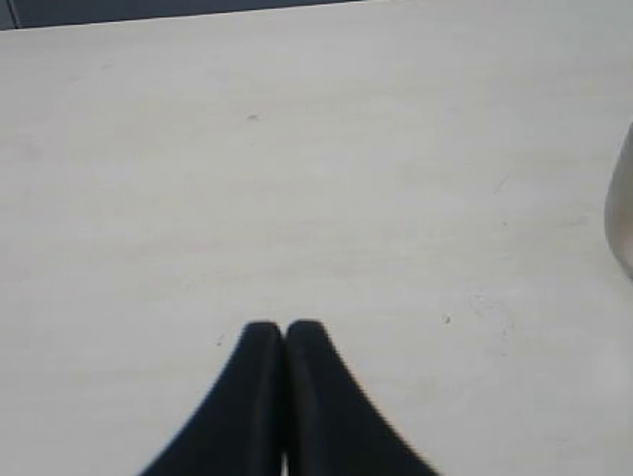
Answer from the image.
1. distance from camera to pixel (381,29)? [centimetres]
About 64.1 centimetres.
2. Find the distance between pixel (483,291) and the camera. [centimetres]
About 38.2 centimetres.
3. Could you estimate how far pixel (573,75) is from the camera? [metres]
About 0.560 metres.
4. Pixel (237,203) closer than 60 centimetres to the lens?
Yes.
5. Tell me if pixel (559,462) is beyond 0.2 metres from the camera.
Yes.
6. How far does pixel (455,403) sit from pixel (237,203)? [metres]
About 0.191 metres.
